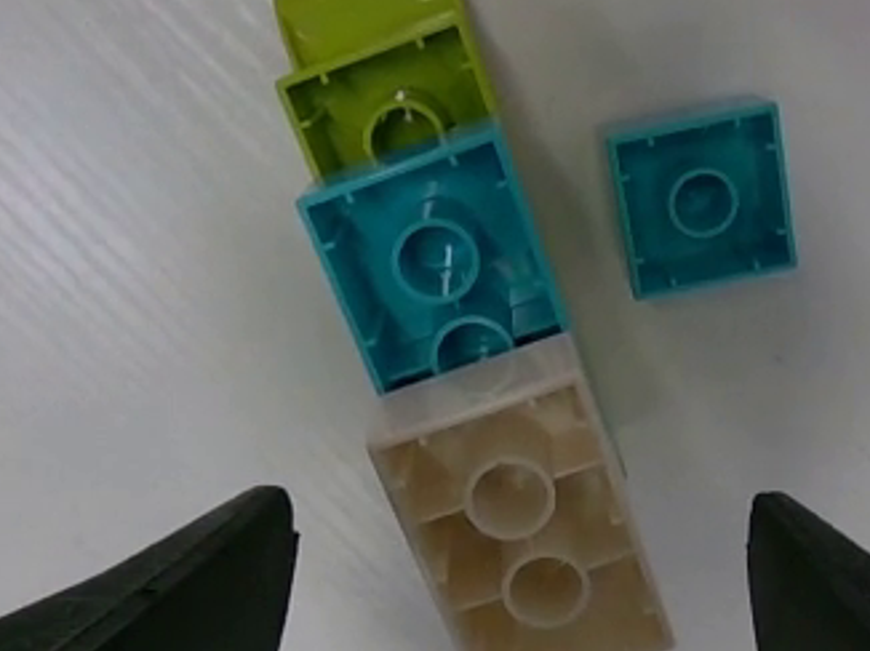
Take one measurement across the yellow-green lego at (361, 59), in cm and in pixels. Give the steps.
Actual size ≈ 3.1 cm
Edges: (280, 90), (467, 19)
Size in the image = sqrt((467 - 280)^2 + (90 - 19)^2) = 200 px
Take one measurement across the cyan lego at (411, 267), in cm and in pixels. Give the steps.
Actual size ≈ 3.1 cm
Edges: (338, 294), (531, 224)
Size in the image = sqrt((531 - 338)^2 + (294 - 224)^2) = 205 px
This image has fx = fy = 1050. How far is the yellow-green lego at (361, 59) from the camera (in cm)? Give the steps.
Depth = focal length * actual size / size in the image = 1050 * 3.1 / 200 = 16.3 cm
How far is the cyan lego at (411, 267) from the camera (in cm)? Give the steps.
Depth = focal length * actual size / size in the image = 1050 * 3.1 / 205 = 15.9 cm
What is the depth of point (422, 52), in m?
0.164
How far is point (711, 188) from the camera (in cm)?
19.7
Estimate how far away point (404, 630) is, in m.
0.249
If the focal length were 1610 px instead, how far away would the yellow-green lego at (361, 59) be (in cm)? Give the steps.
Depth = focal length * actual size / size in the image = 1610 * 3.1 / 200 = 25.0 cm
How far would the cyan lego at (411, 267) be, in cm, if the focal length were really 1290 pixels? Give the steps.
Depth = focal length * actual size / size in the image = 1290 * 3.1 / 205 = 19.5 cm
